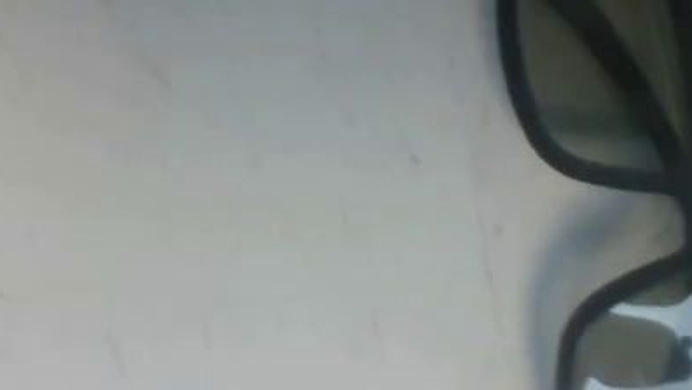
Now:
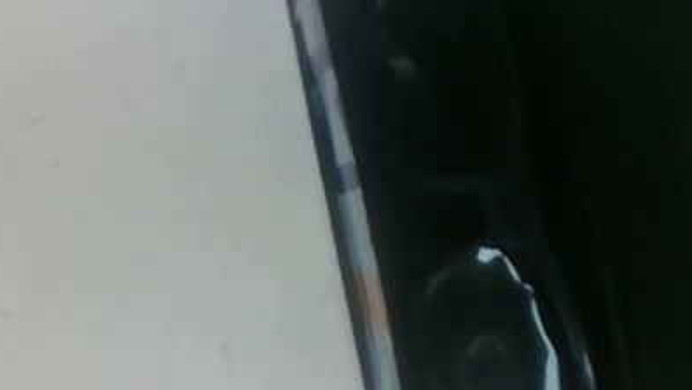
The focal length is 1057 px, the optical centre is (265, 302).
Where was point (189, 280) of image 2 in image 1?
out of view
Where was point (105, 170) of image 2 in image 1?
out of view
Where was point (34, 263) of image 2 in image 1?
out of view
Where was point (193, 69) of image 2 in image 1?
out of view
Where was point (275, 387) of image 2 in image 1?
out of view
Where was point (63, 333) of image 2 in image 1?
out of view
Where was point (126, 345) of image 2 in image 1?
out of view
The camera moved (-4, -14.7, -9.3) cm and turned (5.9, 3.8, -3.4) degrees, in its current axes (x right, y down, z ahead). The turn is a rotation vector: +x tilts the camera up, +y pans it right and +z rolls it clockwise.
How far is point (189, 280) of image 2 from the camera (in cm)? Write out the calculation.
In image 1: out of view, so can't triangulate
Depth by eye ≈ 32.5 cm
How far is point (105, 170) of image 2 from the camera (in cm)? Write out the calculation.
In image 1: out of view, so can't triangulate
Depth by eye ≈ 32.3 cm
